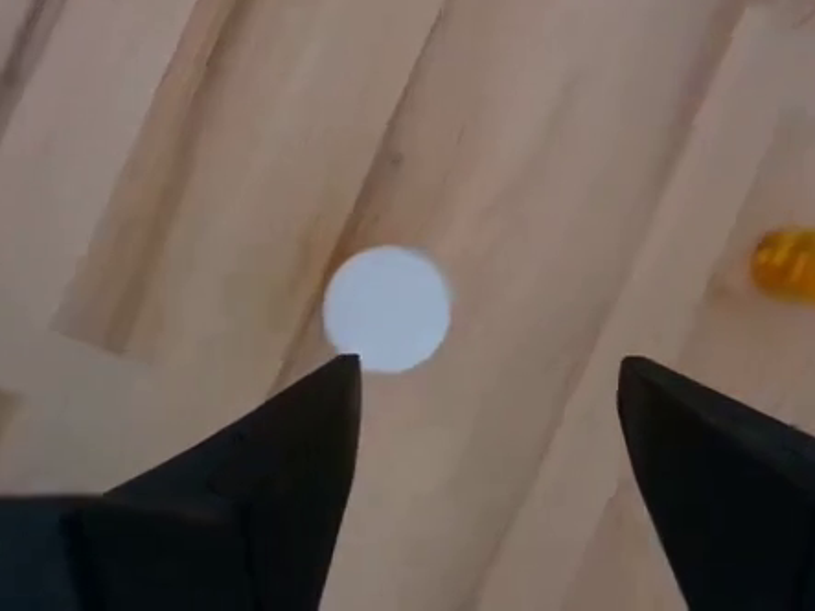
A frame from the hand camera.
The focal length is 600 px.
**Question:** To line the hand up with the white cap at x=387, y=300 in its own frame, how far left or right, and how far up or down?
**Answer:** left 3.1 centimeters, down 2.1 centimeters

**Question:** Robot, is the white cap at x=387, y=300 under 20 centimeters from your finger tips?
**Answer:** yes

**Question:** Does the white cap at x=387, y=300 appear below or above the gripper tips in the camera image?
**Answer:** above

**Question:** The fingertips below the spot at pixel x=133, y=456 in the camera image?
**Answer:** no

